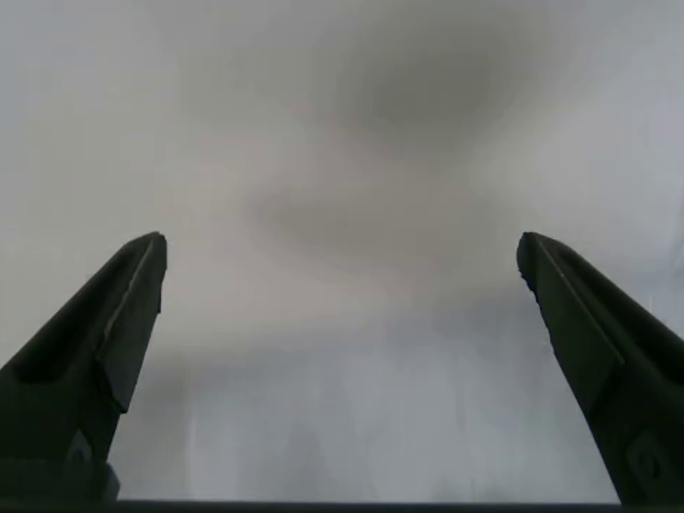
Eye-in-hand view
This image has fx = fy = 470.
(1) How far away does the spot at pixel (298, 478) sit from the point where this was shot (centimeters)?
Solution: 76.6
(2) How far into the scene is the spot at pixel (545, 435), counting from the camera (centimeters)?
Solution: 58.3
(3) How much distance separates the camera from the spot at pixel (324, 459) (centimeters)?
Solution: 74.5
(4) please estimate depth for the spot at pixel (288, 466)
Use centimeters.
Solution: 77.9
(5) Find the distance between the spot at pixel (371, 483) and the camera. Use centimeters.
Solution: 69.6
